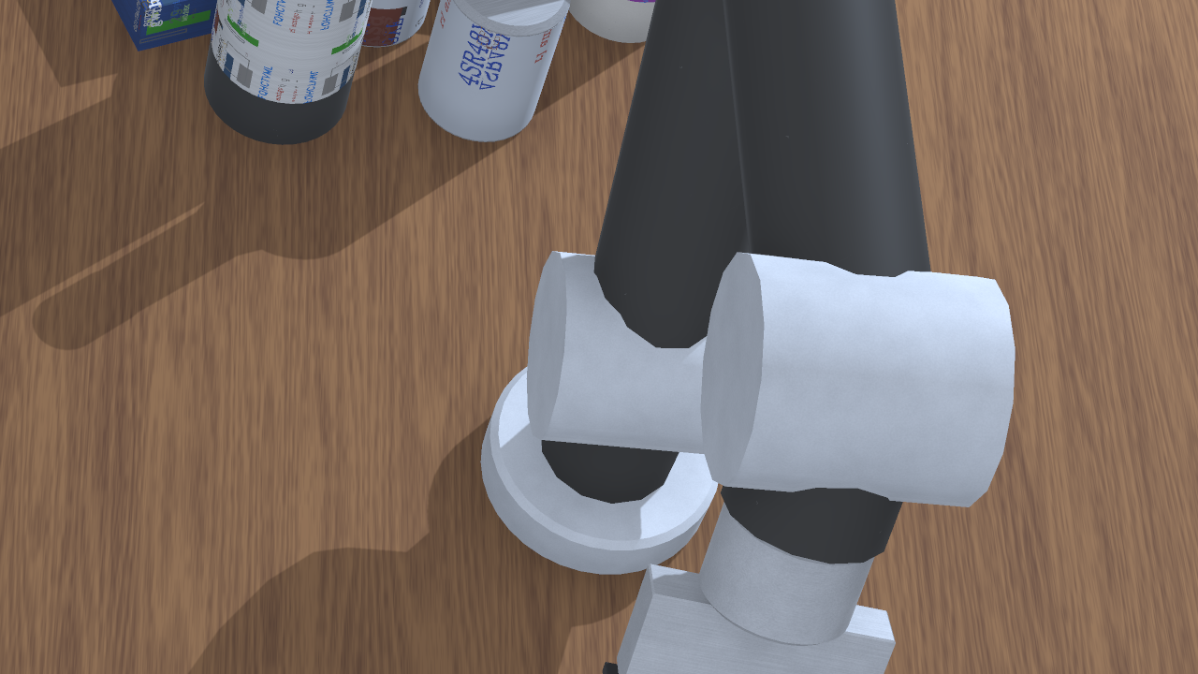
Say the depth of the can located at (x=489, y=65).
Answer: 1.70 m
Let me check the distance from the spot at (x=268, y=124) to the can located at (x=489, y=65).
Answer: 0.14 m
Depth reading at the spot at (x=577, y=523)?
Answer: 1.58 m
What's the depth of the spot at (x=268, y=124) in this frame?
Answer: 1.71 m
